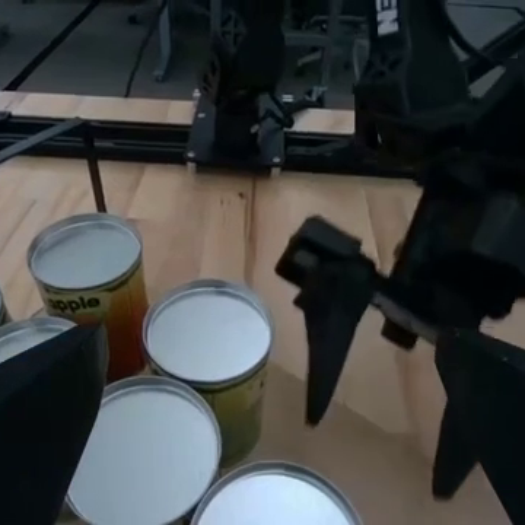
The orange-labelled can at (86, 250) lies ahead of the gripper tips, along the gripper axis, by 167 millimetres.
The side-to-side move that centers the gripper on the orange-labelled can is 101 millimetres to the left.
